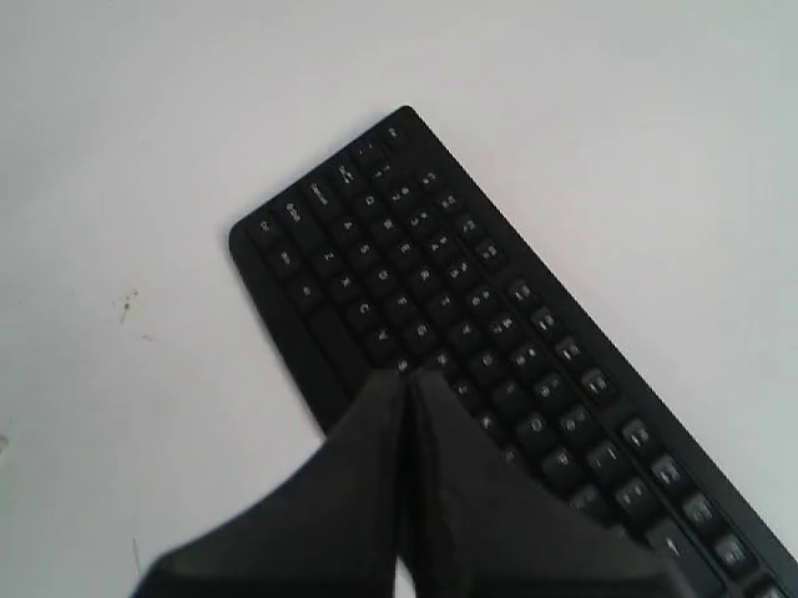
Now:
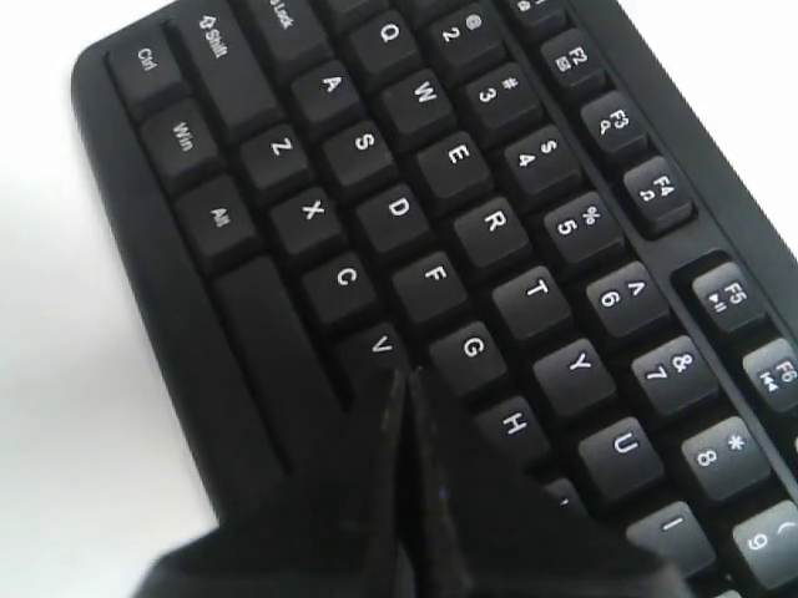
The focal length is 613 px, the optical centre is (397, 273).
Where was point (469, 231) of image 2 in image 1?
[414, 281]
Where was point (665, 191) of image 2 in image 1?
[493, 253]
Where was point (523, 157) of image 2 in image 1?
[433, 247]
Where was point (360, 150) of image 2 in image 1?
[363, 253]
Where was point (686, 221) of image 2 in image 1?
[504, 264]
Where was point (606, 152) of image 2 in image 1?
[468, 240]
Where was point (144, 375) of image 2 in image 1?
[277, 368]
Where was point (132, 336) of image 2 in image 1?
[270, 352]
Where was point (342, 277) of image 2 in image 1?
[362, 308]
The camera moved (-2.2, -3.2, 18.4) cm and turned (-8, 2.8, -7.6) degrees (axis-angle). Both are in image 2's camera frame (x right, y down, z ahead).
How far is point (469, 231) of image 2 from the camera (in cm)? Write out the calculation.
Same point in image 1: (414, 281)
Lens distortion: small
Corrected for the turn = (414, 281) rotated by (8, -2.8, 7.6) degrees = (389, 195)
Disparity in x = 389 − 469 = -80 px
Pixels from centre = 389 − 397 = -8 px
Depth = (focal length × move right − pixels from centre × move ahead) / disparity = (613 × (-2.2) − (-8) × 18.4) / (-80) = (-1348.6 − (-147.2)) / (-80) = -1201.4 / (-80) = 15.0 cm
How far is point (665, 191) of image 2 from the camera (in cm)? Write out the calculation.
Same point in image 1: (493, 253)
Lens distortion: small
Corrected for the turn = (493, 253) rotated by (8, -2.8, 7.6) degrees = (471, 178)
Disparity in x = 471 − 665 = -194 px
Pixels from centre = 471 − 397 = 74 px
Depth = (focal length × move right − pixels from centre × move ahead) / disparity = (613 × (-2.2) − 74 × 18.4) / (-194) = (-1348.6 − 1361.6) / (-194) = -2710.2 / (-194) = 14.0 cm
